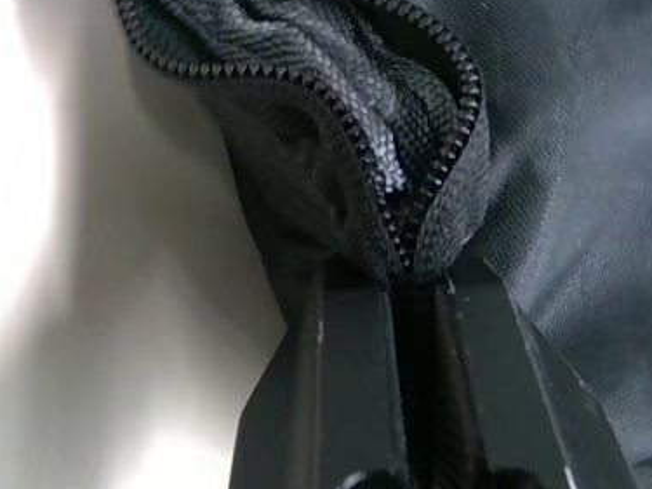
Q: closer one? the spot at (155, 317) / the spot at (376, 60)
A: The spot at (376, 60)
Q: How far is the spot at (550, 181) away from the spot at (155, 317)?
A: 2.7 in
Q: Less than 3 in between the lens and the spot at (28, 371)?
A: No
